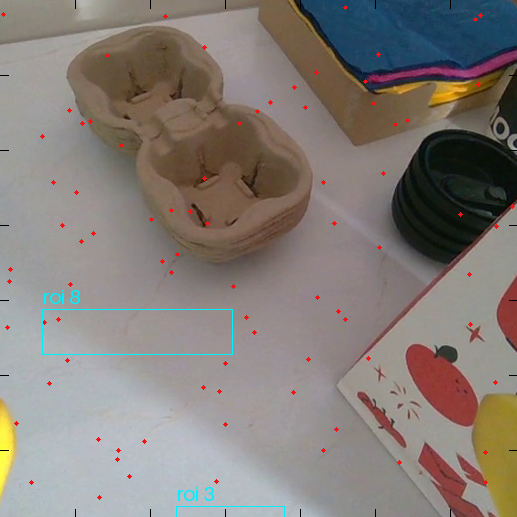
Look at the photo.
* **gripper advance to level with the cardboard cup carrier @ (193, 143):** 25.8 cm.
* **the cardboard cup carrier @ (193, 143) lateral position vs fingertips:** 3.3 cm to the left.
